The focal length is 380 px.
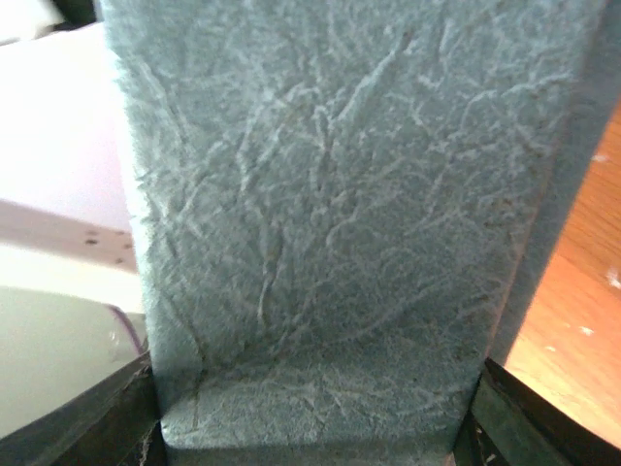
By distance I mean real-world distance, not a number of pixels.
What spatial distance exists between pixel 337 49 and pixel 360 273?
0.036 m

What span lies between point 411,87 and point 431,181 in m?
0.015

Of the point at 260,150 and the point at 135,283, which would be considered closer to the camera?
the point at 260,150

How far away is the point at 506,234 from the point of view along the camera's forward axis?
6.5 cm

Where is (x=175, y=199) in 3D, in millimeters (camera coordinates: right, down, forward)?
(-22, -5, 62)

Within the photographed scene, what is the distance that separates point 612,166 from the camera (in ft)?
0.680

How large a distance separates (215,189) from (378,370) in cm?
4.6

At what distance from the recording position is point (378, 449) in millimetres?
82

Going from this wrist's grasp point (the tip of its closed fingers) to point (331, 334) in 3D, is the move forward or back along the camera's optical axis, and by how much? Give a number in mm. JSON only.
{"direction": "back", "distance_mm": 24}

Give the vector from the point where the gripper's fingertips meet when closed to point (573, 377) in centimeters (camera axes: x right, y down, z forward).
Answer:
(14.1, 4.6, 10.8)

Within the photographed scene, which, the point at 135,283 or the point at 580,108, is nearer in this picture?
the point at 580,108

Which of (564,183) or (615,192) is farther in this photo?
(615,192)

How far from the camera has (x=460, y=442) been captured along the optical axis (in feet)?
0.286

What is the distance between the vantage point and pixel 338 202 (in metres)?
0.063

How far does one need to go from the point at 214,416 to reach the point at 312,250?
42 millimetres

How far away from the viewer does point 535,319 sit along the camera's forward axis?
8.85 inches

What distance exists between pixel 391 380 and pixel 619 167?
0.691ft

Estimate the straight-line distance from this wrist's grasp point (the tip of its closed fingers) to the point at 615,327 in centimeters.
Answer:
18.5

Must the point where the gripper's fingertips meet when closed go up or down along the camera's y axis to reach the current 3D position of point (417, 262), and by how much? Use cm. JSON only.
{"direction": "up", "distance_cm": 2.7}

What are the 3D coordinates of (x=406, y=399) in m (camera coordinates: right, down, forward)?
(0.019, 0.034, 0.076)

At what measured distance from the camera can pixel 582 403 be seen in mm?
198

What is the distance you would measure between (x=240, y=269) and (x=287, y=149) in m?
0.023

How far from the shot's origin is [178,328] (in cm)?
7.1

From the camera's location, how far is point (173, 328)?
0.232 ft

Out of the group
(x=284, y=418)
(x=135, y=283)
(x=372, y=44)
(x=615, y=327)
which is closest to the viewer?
(x=372, y=44)

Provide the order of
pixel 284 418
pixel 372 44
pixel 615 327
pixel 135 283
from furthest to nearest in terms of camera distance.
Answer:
pixel 135 283
pixel 615 327
pixel 284 418
pixel 372 44

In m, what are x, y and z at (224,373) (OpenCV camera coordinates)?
(-0.017, 0.028, 0.074)
